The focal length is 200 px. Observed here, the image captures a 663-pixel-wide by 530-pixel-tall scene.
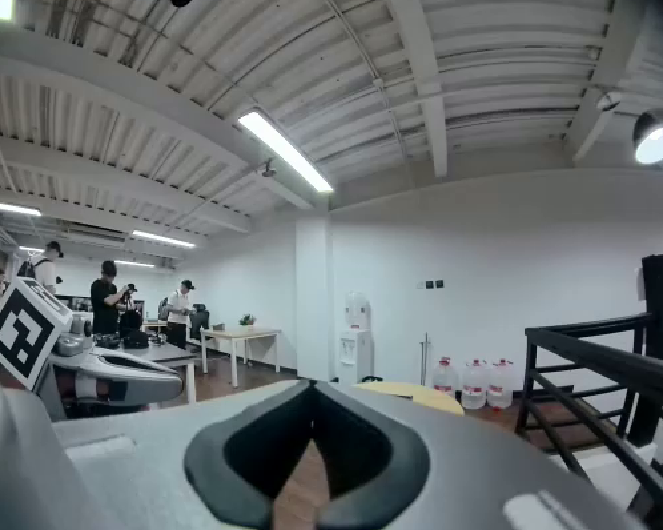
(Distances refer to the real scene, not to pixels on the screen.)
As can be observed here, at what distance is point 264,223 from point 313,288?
1678 millimetres

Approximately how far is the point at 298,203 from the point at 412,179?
1.436 metres

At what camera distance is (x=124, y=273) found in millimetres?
3636

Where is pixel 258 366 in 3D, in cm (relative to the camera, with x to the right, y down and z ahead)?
(-121.8, 172.0, 300.5)

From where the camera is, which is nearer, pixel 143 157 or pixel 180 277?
pixel 143 157

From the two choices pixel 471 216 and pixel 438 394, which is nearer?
pixel 438 394

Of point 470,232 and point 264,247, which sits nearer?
point 470,232

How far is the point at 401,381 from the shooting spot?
6.823ft

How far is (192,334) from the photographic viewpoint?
3.529 m

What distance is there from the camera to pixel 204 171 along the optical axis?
7.203 feet

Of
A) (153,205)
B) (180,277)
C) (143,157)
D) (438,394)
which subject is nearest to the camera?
(438,394)

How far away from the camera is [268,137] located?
124.6 centimetres

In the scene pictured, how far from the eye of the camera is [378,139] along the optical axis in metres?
1.995

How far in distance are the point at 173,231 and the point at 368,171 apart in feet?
13.234

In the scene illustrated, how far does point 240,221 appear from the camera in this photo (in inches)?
133.55

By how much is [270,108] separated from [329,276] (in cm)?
193.7

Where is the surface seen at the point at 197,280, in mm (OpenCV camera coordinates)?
(-3340, 317, 4410)

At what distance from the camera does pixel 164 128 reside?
3.811ft

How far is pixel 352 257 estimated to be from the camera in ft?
8.615

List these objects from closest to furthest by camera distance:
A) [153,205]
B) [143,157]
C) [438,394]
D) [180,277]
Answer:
[438,394] → [143,157] → [153,205] → [180,277]

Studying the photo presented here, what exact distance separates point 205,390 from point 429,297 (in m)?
2.896

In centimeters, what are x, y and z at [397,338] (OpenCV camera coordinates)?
(77.6, 83.8, 220.1)

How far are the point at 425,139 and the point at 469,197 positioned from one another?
0.793m
